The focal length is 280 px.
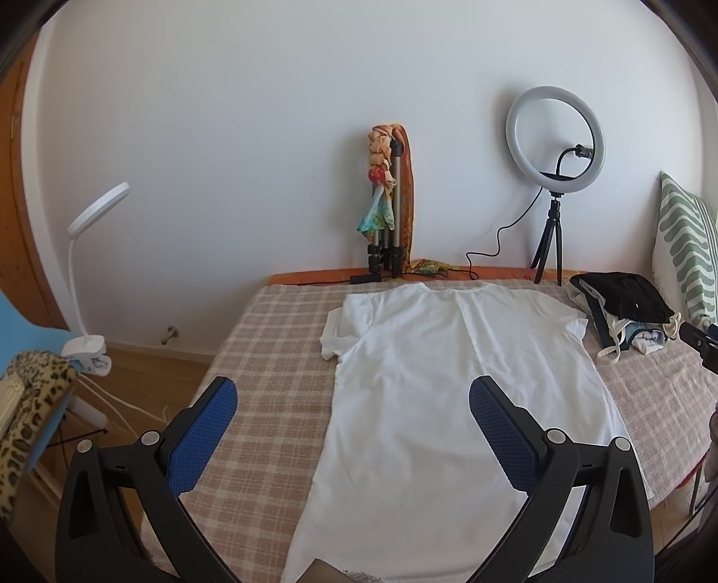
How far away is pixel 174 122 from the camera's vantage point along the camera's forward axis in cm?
49.0

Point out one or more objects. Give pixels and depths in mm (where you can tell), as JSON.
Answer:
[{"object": "scarf", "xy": [388, 202], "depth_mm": 518}, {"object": "checked bedcover", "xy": [269, 359], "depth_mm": 406}, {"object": "clip lamp", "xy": [99, 209]}, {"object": "tripod", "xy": [554, 214], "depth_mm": 491}, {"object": "white T-shirt", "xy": [453, 386], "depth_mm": 324}]

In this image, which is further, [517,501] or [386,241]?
[386,241]

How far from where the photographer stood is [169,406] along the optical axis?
2.362ft

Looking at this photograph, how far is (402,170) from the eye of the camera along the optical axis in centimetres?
50.9

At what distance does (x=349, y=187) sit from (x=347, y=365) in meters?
0.391

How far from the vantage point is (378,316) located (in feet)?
1.518

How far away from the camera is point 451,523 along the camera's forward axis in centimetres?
17.7

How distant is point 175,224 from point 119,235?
0.284m

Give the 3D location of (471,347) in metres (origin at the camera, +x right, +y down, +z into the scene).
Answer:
(0.175, 0.074, 0.380)

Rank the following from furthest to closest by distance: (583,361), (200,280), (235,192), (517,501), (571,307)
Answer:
1. (200,280)
2. (235,192)
3. (571,307)
4. (583,361)
5. (517,501)

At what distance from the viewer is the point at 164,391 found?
768 millimetres

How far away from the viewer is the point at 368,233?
56.6 centimetres

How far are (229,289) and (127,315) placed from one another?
570 mm

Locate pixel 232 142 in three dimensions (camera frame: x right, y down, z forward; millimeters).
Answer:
(-281, -361, 525)

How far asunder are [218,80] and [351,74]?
1.047 feet

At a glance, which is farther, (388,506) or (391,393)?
(391,393)

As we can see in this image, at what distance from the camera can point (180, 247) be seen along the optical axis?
0.671m
